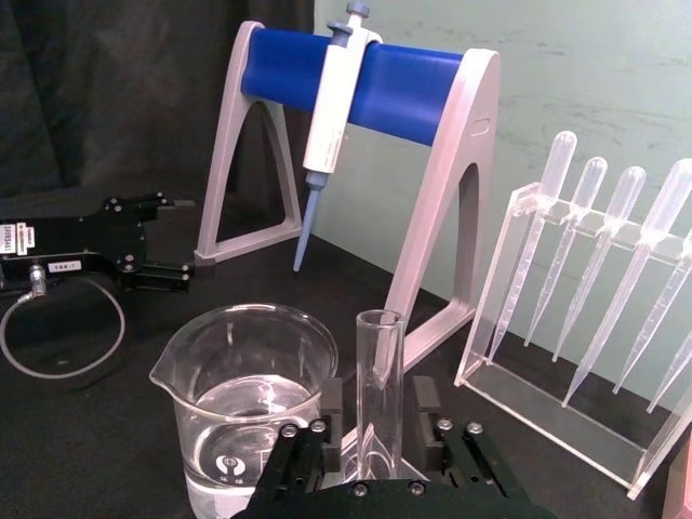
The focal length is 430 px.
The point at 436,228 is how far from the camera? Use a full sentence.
In this image, the depth of the point at 436,228 is roughly 331 mm.
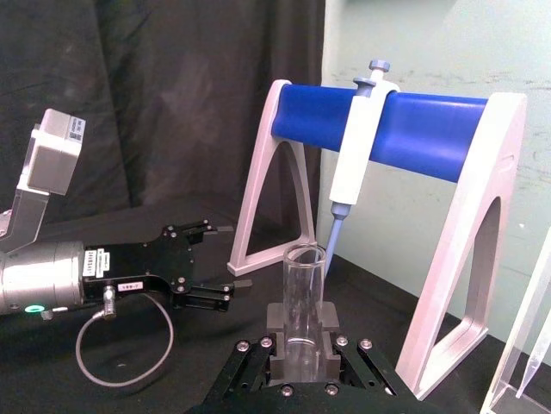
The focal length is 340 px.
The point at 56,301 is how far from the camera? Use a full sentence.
In this image, the depth of the point at 56,301 is roughly 281 mm.
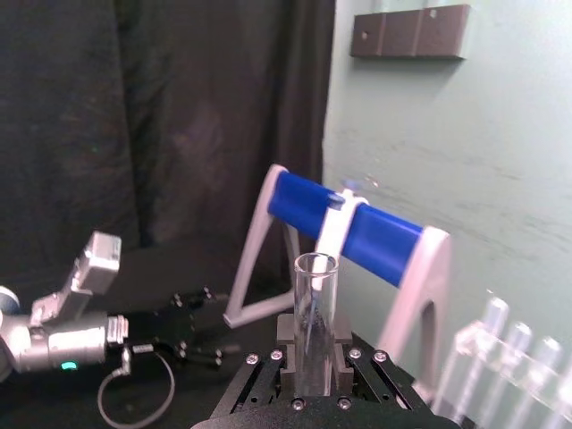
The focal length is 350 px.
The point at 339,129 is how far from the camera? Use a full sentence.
In this image, the depth of the point at 339,129 is roughly 919 mm.
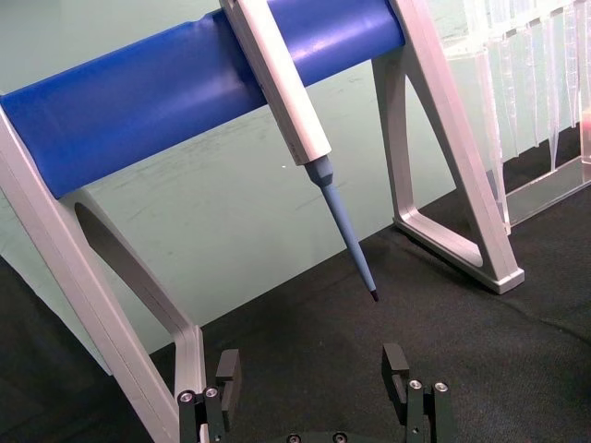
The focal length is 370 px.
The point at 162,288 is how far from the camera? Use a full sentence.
In this image, the depth of the point at 162,288 is roughly 354 mm.
